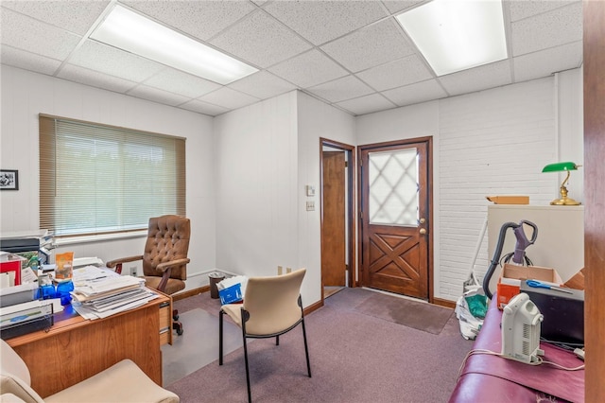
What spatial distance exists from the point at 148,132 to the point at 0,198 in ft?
5.13

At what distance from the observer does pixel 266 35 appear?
2.15 metres

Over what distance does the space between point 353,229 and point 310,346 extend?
2064 millimetres

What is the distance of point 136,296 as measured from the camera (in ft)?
5.24

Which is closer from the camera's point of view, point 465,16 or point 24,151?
point 465,16

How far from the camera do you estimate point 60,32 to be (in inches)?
82.8

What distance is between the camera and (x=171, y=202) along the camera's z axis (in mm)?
3871

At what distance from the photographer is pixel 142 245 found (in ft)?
11.7

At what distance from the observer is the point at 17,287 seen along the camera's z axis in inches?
53.9

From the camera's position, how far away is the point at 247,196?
385 cm

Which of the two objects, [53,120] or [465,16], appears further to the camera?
[53,120]

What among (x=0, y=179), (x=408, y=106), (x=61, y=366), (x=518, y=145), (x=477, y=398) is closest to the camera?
(x=477, y=398)

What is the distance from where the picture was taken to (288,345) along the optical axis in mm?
2611

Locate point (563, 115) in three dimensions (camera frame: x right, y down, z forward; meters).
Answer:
(2.58, -0.84, 2.77)

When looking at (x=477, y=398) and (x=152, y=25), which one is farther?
(x=152, y=25)

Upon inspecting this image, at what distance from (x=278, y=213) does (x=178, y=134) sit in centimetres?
185

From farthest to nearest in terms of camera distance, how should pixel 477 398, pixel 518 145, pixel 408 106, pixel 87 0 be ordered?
pixel 408 106
pixel 518 145
pixel 87 0
pixel 477 398

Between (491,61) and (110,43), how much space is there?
3321mm

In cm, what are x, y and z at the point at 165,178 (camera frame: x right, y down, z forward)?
(-186, -31, 381)

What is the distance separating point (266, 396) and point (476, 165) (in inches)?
127

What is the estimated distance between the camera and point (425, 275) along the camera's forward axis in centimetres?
372

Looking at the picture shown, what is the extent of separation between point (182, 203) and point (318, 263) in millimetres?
2072

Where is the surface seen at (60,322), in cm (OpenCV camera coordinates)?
(-118, 59, 136)
